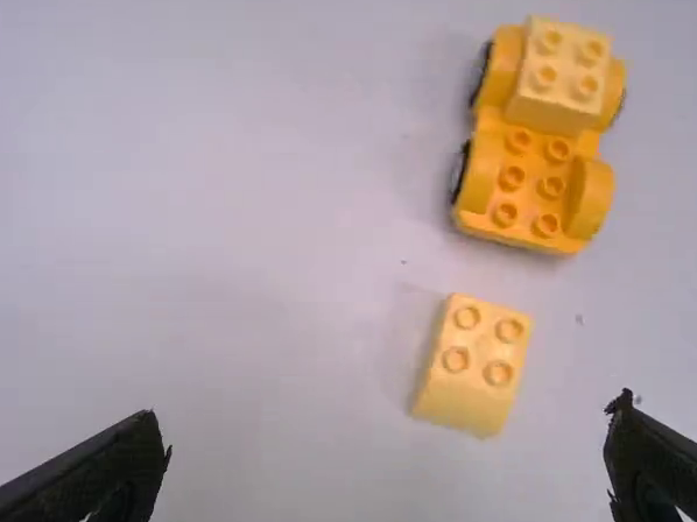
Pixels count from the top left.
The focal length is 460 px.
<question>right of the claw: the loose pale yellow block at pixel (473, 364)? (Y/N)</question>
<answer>Y.</answer>
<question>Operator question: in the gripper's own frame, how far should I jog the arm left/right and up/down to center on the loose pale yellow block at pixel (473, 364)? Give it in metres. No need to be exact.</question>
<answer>Right by 0.03 metres; down by 0.03 metres.</answer>
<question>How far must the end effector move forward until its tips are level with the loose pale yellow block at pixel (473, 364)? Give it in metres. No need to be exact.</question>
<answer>Approx. 0.06 metres.</answer>
